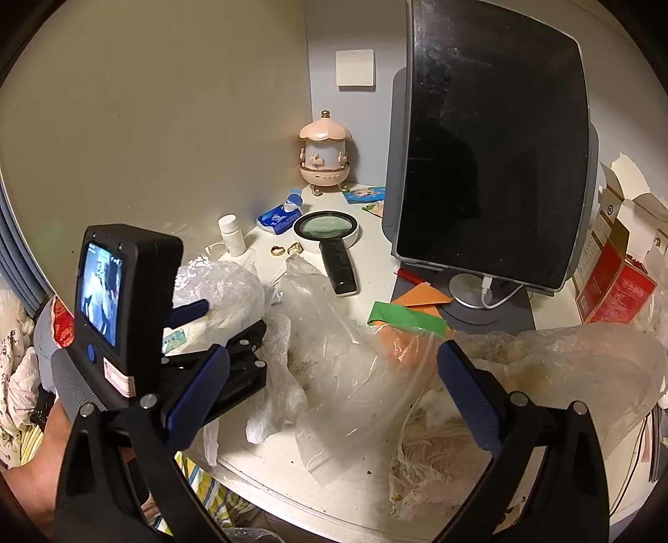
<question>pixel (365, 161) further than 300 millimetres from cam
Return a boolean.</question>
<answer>true</answer>
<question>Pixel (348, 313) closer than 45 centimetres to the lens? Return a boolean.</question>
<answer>true</answer>
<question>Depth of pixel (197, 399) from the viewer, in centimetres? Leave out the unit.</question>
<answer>7.6</answer>
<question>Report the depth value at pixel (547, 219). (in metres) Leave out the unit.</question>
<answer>0.192</answer>
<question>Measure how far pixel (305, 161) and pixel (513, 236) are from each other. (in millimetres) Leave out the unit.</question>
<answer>452</answer>
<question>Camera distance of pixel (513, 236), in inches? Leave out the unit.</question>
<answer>8.4</answer>
